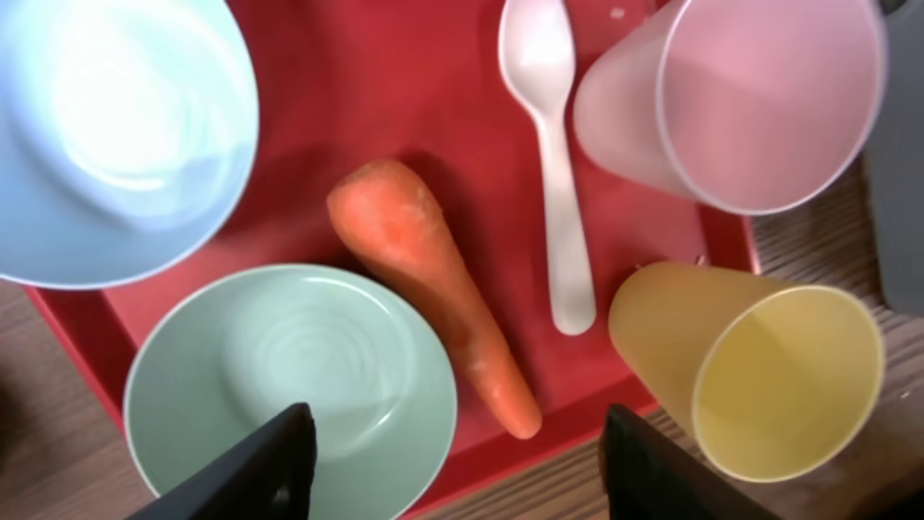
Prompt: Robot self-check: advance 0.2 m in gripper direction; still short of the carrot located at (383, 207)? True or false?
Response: false

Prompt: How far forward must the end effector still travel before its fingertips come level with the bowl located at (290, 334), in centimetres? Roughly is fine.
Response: 10 cm

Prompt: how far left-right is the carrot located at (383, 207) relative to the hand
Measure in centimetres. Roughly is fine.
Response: left by 3 cm

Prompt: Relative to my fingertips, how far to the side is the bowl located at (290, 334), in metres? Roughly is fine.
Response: left by 0.08 m

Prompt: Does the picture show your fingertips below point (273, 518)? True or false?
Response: false

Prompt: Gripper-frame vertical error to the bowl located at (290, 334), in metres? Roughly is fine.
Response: down by 0.05 m

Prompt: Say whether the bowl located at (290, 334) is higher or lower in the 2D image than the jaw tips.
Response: higher

